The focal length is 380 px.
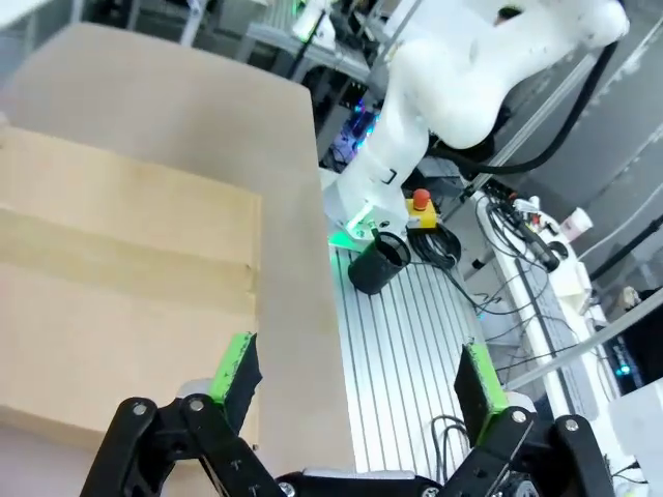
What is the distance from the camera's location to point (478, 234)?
3.222 ft

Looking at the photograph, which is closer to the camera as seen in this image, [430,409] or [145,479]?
[145,479]

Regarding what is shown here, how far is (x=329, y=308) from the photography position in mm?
468

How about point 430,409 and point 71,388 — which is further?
point 430,409

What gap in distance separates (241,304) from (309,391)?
0.491ft

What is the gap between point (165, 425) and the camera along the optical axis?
0.100 m

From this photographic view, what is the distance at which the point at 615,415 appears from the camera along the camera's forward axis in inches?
20.23

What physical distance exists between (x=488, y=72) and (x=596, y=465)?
57.1 cm

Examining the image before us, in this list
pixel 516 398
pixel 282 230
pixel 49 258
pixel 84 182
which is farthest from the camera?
pixel 282 230

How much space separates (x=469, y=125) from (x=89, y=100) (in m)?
0.596

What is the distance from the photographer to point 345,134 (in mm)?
2094

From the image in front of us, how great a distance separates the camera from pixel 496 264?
87.8cm

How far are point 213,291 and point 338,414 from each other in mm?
200

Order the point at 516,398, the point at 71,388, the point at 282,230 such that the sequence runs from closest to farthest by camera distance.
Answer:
the point at 516,398, the point at 71,388, the point at 282,230

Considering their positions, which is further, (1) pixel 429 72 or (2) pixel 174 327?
(1) pixel 429 72

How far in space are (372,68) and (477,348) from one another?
171.3 centimetres

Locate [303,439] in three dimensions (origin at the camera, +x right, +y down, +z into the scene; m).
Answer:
(-0.029, 0.185, 0.345)

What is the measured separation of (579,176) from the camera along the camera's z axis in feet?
6.970

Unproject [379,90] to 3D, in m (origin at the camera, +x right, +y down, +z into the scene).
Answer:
(0.236, -0.815, 1.743)

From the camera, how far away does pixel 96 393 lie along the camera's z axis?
0.192m

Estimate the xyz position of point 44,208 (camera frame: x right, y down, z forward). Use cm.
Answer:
(-23.3, -3.7, 24.0)

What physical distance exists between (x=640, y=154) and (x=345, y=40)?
75.63 inches

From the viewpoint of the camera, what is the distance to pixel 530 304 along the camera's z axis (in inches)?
30.33
